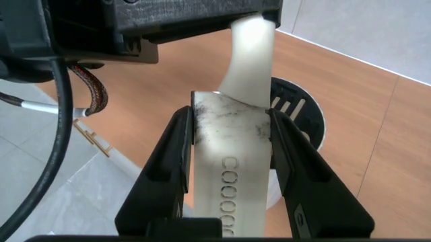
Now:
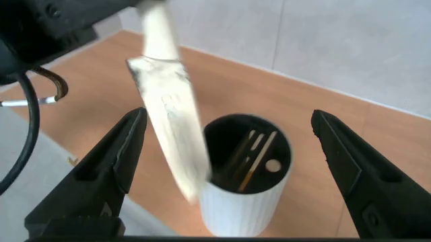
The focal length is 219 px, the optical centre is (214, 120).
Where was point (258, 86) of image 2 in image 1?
[275, 51]
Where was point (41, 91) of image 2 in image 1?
hidden
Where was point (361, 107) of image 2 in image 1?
[389, 80]
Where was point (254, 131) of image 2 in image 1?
[278, 98]
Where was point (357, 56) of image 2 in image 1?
[397, 20]
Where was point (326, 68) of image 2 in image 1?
[357, 33]
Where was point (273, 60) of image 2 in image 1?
[295, 22]
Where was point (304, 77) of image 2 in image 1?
[328, 43]
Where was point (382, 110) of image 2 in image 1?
[412, 85]
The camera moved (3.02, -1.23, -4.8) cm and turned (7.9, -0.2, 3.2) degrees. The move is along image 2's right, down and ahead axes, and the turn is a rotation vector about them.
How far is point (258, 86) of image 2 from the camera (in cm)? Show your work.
Same point in image 1: (275, 51)
Lens distortion: small
Corrected for the turn = (275, 51) rotated by (-7.9, 0.2, -3.2) degrees = (271, 80)
Shift in x = 271 - 258 = 13 px
Pixels from centre = 271 - 214 = 57 px
Depth = (focal length × move right - pixels from centre × move ahead) / shift = (219 × 3.02 - 57 × (-4.8)) / 13 = (661.38 - (-273.6)) / 13 = 934.98 / 13 = 71.9 cm
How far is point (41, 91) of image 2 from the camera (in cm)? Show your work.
Same point in image 1: hidden, so can't triangulate
Estimated depth ≈ 78.8 cm
